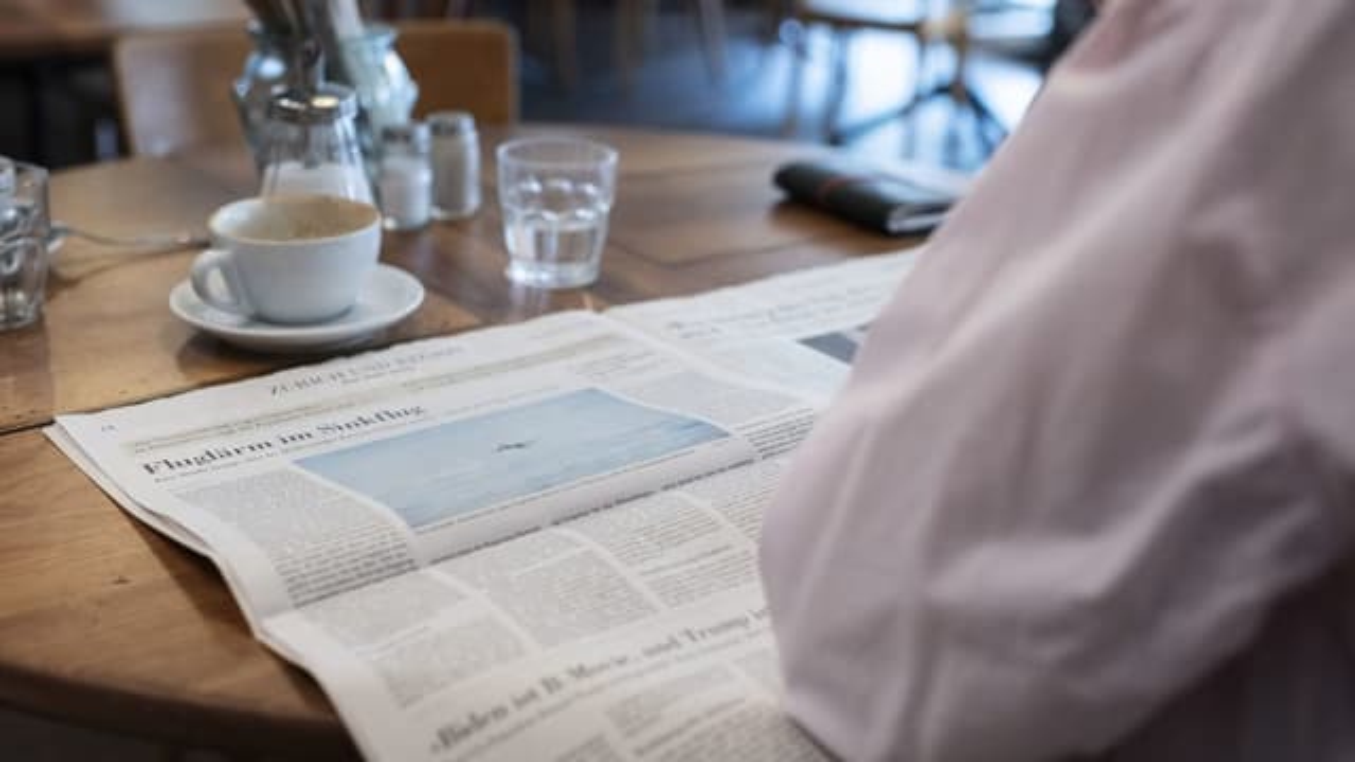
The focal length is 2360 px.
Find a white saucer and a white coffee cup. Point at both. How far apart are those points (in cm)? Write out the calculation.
White saucer: at (314, 337), depth: about 131.1 cm
White coffee cup: at (288, 257), depth: about 130.7 cm
Offset across the image: about 4.6 cm
Depth offset = 131.1 - 130.7 = 0.4 cm
Total distance = sqrt(offset across the image^2 + depth offset^2) = sqrt(4.6^2 + 0.4^2) = 4.6 cm
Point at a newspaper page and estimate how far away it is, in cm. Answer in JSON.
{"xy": [422, 454], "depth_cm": 119.0}
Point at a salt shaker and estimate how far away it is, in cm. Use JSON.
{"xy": [454, 166], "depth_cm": 158.2}
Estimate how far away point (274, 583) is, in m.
1.069
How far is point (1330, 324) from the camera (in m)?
0.887
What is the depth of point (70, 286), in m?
1.417
